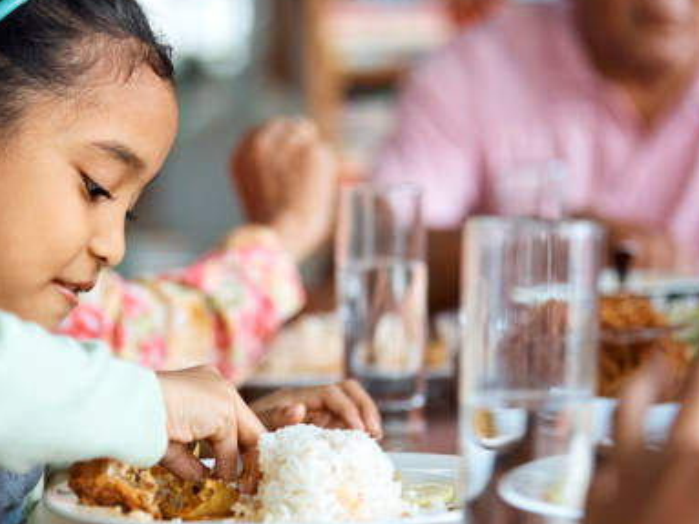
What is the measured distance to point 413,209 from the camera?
1574 mm

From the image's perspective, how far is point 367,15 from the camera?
4.59 meters

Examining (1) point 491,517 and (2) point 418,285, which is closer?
(1) point 491,517

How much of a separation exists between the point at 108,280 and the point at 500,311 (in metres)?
0.98

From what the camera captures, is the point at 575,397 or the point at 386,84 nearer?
the point at 575,397

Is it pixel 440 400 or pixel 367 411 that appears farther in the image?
pixel 440 400

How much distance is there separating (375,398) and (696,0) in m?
1.65

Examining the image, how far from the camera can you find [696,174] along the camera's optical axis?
118 inches

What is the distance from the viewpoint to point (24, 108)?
1146mm

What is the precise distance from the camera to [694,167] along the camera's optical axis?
300 centimetres

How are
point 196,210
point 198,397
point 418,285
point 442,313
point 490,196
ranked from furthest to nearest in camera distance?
point 196,210
point 490,196
point 442,313
point 418,285
point 198,397

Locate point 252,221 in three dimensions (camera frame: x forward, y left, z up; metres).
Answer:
(1.94, 0.14, 0.06)

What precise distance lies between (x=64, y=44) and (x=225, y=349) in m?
0.65

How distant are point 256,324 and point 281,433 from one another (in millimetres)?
793

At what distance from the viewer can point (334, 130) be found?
15.3 ft

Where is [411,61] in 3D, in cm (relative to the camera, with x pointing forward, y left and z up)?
(460, -21, 68)

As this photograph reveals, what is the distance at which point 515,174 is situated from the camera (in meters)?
2.34

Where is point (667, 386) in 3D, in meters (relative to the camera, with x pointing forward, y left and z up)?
(1.42, -0.33, -0.13)

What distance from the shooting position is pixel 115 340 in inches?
66.0

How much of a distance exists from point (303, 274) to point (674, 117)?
2.20m

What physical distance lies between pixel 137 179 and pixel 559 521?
0.57 metres

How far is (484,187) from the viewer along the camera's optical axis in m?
3.16

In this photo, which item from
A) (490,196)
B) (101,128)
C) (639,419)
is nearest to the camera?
(639,419)
